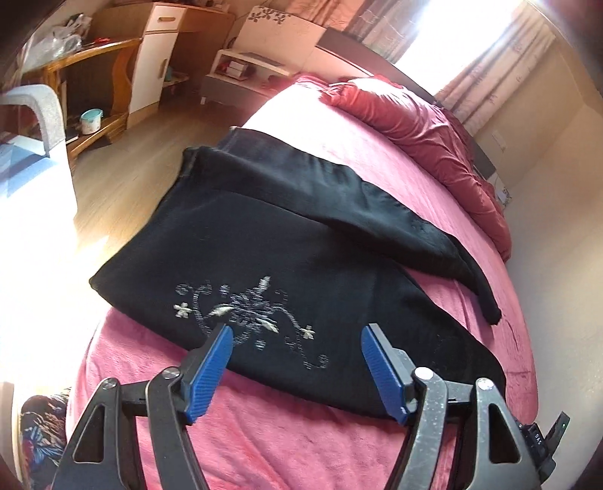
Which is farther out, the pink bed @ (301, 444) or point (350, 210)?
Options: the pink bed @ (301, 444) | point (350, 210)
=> point (350, 210)
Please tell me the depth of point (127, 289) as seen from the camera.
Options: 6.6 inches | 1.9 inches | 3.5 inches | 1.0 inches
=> 6.6 inches
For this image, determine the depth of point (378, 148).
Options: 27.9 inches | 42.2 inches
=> 27.9 inches
